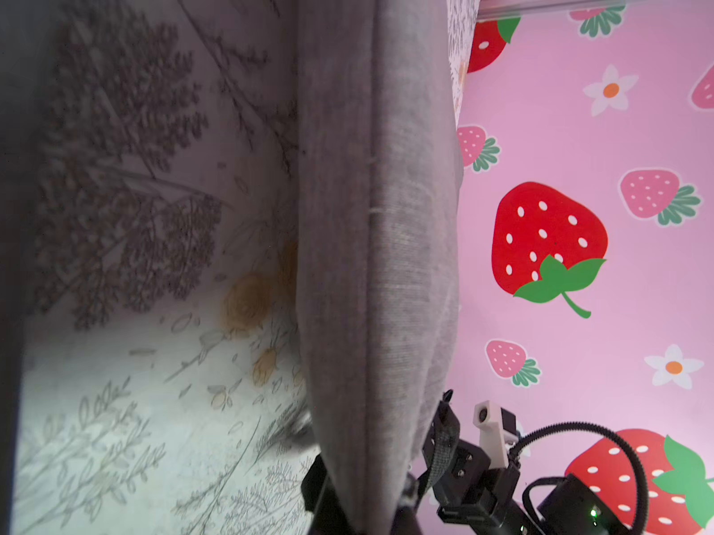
the spot at (117, 258) camera distance: 0.088 metres
line length the spot at (620, 248) to the spot at (230, 400): 0.560 metres
the spot at (620, 248) distance from lens: 0.444 metres
direct distance the spot at (199, 164)–the spot at (170, 203): 0.016 metres
viewer distance to the spot at (230, 400): 0.139 metres
depth order the spot at (246, 175) vs the spot at (583, 383) - farther: the spot at (583, 383)
